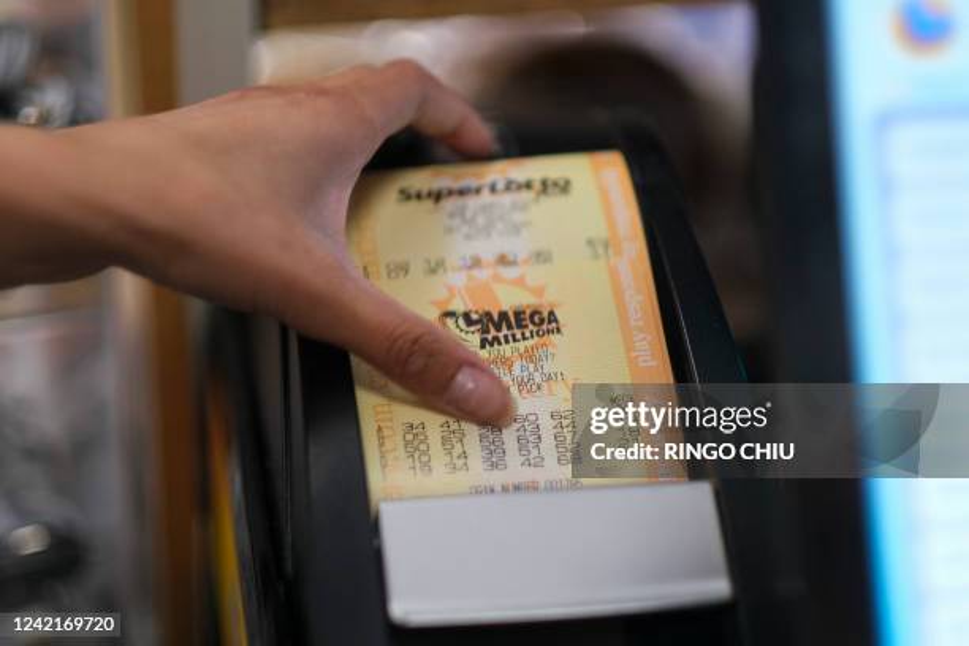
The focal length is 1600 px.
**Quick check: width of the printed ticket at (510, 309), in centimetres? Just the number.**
8.4

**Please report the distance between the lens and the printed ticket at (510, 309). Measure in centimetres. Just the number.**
41.3

